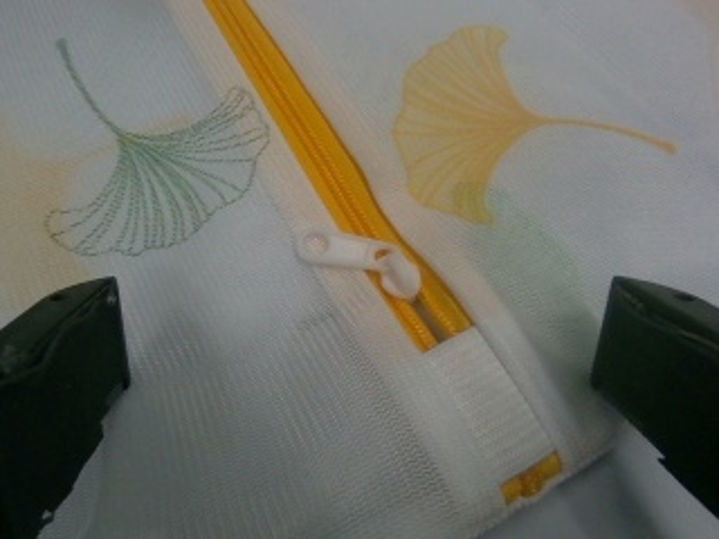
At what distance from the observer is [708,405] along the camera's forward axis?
6.7 centimetres

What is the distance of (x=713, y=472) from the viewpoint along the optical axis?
0.223 feet

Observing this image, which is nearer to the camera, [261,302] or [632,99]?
[261,302]

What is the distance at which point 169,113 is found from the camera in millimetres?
114

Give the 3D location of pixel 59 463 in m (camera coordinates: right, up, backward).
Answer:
(-0.040, -0.026, -0.062)

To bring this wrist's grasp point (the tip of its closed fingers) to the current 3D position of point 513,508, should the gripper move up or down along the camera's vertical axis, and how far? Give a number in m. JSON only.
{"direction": "down", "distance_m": 0.035}

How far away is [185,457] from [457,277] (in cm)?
6.2

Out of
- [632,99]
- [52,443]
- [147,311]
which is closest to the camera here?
[52,443]

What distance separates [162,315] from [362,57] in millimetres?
81

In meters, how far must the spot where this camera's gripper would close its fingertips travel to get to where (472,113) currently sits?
0.053

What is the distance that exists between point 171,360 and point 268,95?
0.223 ft

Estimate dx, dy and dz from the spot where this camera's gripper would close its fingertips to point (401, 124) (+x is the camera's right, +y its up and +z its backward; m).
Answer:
(0.011, 0.041, -0.005)

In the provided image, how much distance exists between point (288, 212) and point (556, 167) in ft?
0.204

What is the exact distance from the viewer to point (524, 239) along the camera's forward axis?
10.8 cm

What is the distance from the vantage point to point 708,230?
11.3cm

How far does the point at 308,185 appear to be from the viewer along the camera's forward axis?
0.108m

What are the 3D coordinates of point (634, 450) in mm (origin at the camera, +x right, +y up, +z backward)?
(45, -30, -85)

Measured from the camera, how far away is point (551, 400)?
88 millimetres

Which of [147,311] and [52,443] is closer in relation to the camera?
[52,443]

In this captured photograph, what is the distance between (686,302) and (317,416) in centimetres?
5.8

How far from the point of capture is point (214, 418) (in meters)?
0.086

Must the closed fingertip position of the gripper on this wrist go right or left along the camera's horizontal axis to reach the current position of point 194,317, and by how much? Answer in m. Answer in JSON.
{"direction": "left", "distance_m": 0.032}

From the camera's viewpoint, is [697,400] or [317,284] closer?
[697,400]

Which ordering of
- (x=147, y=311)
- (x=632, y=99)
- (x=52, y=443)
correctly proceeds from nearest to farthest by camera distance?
(x=52, y=443) → (x=147, y=311) → (x=632, y=99)

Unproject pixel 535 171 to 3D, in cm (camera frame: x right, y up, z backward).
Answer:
(4.0, 2.2, -11.5)

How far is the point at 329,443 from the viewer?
0.080 m

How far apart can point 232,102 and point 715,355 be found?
4.11 inches
